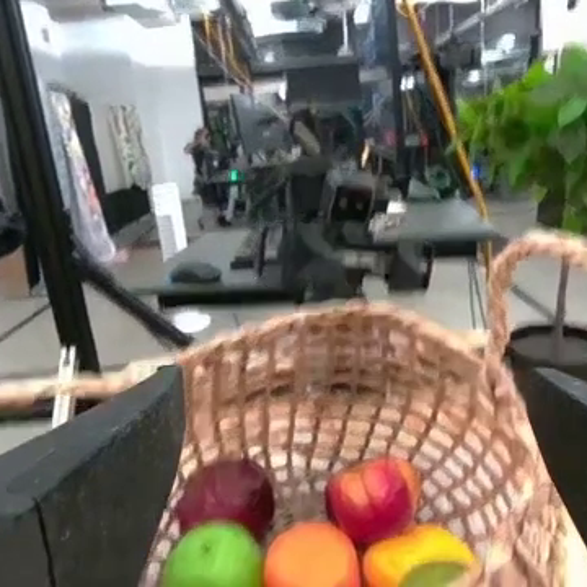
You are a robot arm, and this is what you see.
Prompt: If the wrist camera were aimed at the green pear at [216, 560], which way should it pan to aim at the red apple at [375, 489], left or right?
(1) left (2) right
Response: 2

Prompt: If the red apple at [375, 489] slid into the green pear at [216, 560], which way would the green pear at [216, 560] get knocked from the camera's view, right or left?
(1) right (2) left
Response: 2

